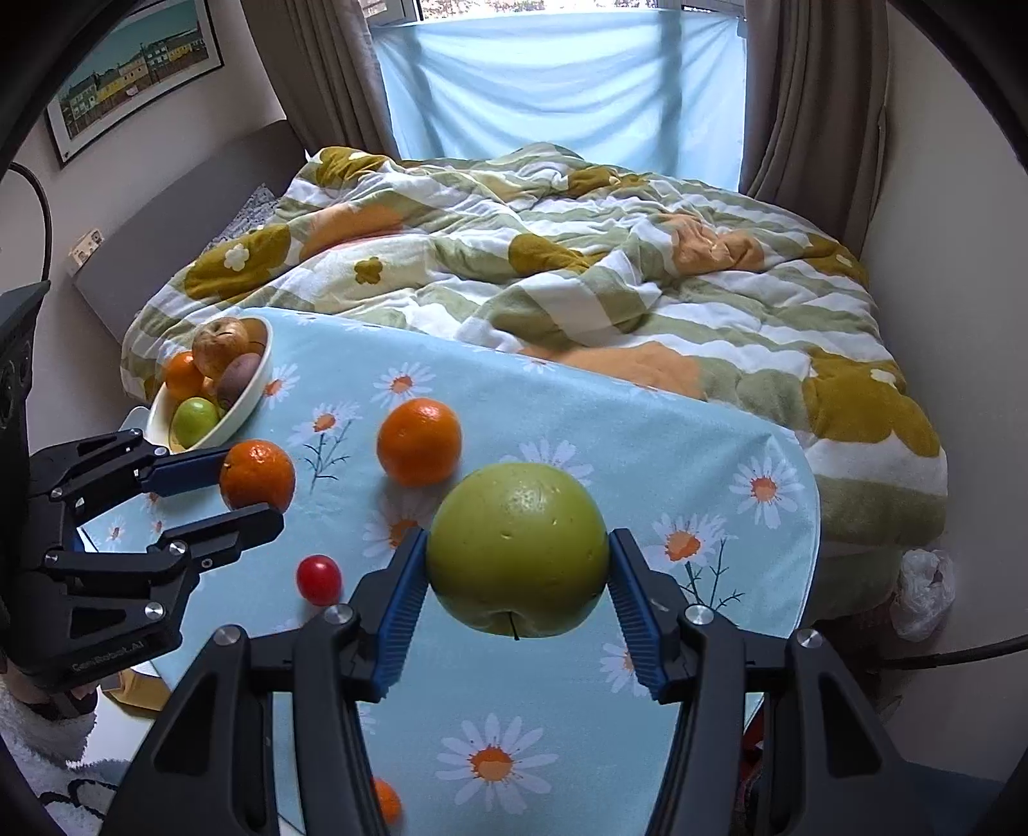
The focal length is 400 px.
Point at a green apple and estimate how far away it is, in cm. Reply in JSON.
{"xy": [519, 558], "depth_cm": 9.3}
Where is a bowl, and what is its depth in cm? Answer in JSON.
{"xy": [216, 433], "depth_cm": 27.9}
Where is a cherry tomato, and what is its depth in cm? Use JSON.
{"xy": [319, 579], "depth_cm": 21.0}
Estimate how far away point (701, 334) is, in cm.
55.3
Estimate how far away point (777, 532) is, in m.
0.205
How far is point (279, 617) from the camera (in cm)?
21.9
